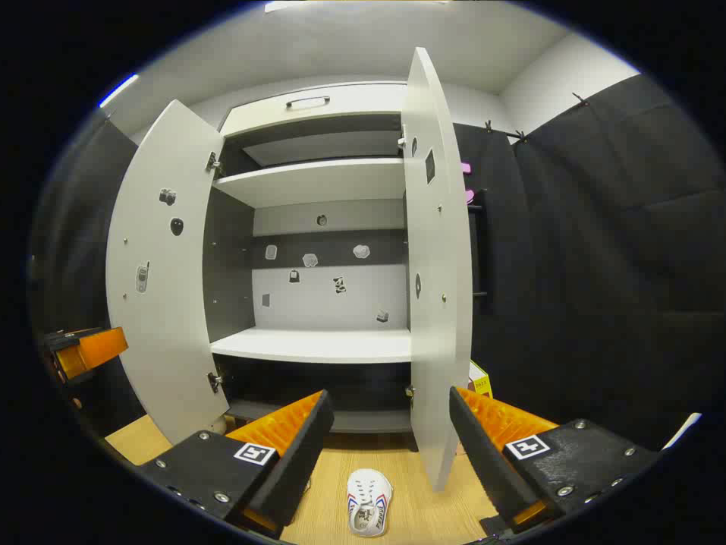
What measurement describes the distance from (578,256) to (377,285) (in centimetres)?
81.3

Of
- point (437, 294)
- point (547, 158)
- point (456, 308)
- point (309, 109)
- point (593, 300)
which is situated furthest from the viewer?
point (547, 158)

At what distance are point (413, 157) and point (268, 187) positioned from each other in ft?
1.312

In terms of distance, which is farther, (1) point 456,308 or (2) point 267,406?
(2) point 267,406

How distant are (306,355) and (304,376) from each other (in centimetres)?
31.6

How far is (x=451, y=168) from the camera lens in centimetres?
19.8

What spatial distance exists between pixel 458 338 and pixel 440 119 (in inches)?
10.03

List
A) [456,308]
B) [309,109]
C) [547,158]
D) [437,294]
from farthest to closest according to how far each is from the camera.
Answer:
[547,158] > [309,109] > [437,294] > [456,308]

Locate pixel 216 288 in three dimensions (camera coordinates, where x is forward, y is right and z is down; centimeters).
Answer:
(53.8, -37.6, 4.2)

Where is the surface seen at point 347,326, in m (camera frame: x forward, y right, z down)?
(0.720, -0.050, 0.184)

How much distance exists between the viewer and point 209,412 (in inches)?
14.98

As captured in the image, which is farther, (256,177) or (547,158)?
(547,158)

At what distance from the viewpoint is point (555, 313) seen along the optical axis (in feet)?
2.530

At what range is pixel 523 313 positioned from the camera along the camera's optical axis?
885 millimetres

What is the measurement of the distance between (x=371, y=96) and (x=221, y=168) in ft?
1.400

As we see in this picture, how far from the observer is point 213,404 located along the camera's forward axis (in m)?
0.405

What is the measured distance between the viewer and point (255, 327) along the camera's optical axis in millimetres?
704

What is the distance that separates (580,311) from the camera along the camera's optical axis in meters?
0.645

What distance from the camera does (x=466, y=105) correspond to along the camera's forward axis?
112.4cm

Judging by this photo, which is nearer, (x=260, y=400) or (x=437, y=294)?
(x=437, y=294)

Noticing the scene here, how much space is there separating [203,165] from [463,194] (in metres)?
0.569

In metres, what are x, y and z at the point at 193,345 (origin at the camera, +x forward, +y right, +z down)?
(0.403, -0.369, 0.171)

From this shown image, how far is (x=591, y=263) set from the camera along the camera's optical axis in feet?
2.001
